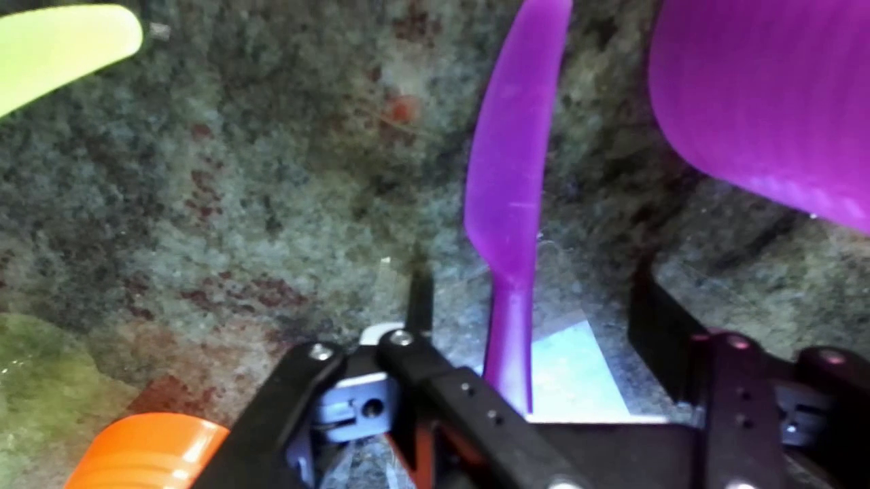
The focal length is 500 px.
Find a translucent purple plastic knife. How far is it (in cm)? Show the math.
Pixel: (512, 133)
Opposite edges: (465, 198), (540, 206)
Span in pixels = sqrt((540 - 465)^2 + (206 - 198)^2) = 75 px
True span: about 2.1 cm
Distance from the camera = focal length * true span / span in pixels = 500 * 2.1 / 75 = 14.0 cm
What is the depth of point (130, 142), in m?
0.14
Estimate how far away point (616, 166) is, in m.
0.15
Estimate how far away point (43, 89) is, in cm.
13.7
